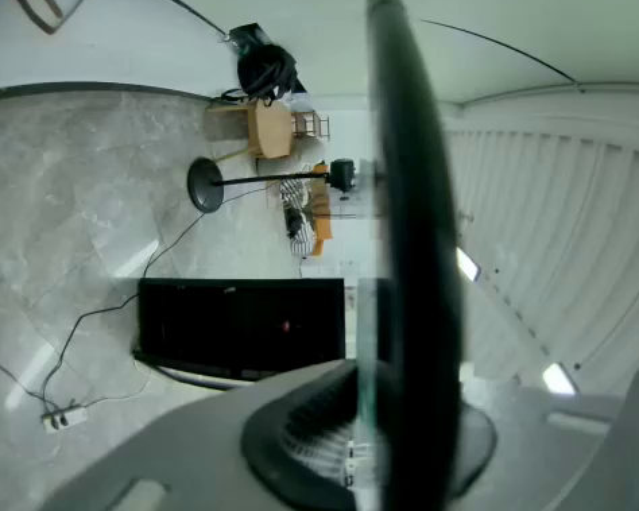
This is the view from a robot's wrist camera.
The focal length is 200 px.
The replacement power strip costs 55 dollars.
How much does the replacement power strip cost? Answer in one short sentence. The replacement power strip costs 55 dollars.
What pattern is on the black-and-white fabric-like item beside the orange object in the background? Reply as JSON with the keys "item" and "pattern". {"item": "black-and-white fabric-like item", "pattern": "striped"}
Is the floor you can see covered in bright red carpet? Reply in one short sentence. No, the floor is not covered in bright red carpet.
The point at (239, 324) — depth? about 0.85m
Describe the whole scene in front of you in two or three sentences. The view is turned on its side and shows an indoor room with a grey, shiny floor, pale walls and lights overhead. There is a large black screen-like panel, a stand with a round black base, some wooden furniture with a dark bag near it, and cables running across the floor to a white power strip. A thick, blurry dark bar crosses the view close to your camera.
